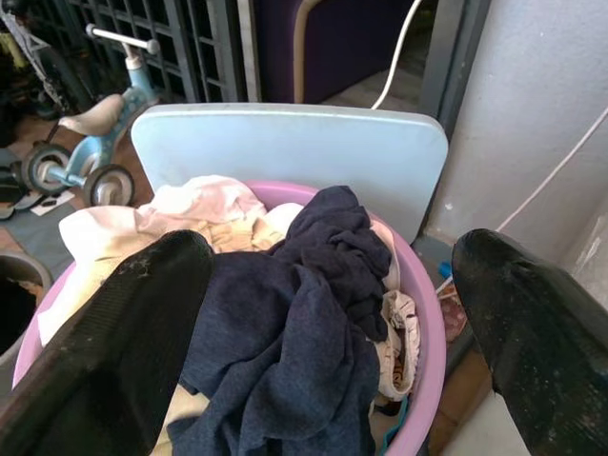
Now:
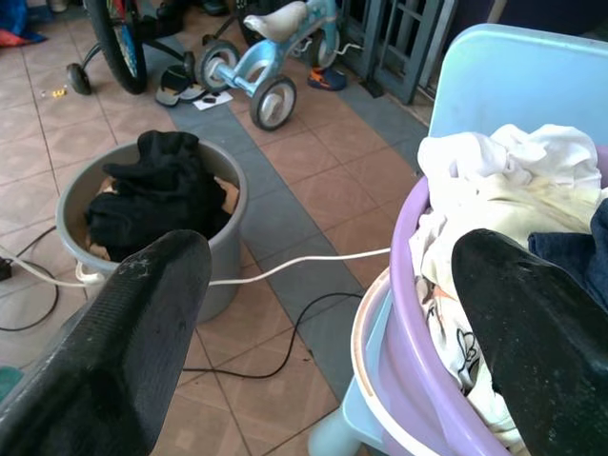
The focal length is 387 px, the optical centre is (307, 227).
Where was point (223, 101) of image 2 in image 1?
[64, 201]
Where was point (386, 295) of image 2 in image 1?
hidden
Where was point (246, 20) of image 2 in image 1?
[60, 122]
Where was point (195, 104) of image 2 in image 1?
[34, 211]
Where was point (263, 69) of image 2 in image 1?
[94, 162]
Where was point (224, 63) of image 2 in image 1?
[56, 165]
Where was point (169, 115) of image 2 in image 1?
[5, 229]
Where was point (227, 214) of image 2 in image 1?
hidden
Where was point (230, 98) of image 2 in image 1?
[71, 196]
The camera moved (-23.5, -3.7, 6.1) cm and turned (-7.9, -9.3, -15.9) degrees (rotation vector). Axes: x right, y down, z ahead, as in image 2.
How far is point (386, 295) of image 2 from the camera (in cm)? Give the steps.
In image 1: hidden, so can't triangulate
Depth by eye ≈ 35.2 cm
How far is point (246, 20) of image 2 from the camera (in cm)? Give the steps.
In image 1: (60, 122)
Lens distortion: small
With the camera's turn undone = (60, 122) rotated by (7.9, 9.3, 15.9) degrees = (172, 19)
Shift in x = 172 - 246 = -74 px
Pixels from centre = 172 - 307 = -135 px
Depth = (focal length · move right - pixels from centre · move ahead) / shift = (387 · (-23.5) - (-135) · 6.1) / (-74) = (-9094.5 - (-823.5)) / (-74) = -8271 / (-74) = 111.8 cm
